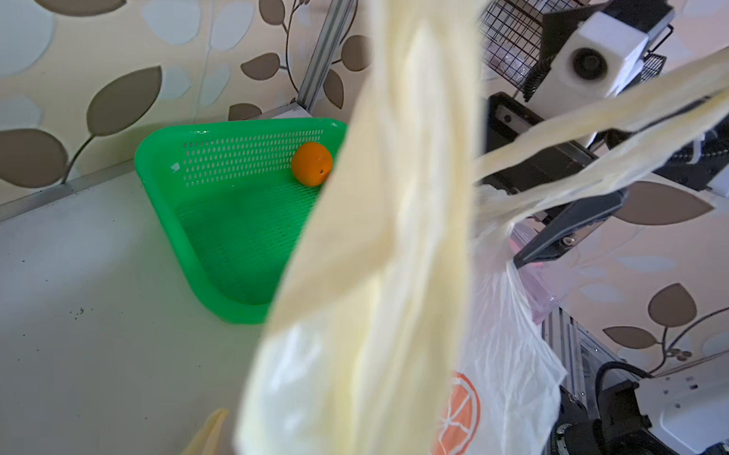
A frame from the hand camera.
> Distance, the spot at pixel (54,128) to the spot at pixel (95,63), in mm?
86 mm
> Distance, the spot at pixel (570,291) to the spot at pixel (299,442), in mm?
817 mm
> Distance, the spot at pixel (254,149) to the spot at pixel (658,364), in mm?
921 mm
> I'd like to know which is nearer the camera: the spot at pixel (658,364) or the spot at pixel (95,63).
The spot at pixel (95,63)
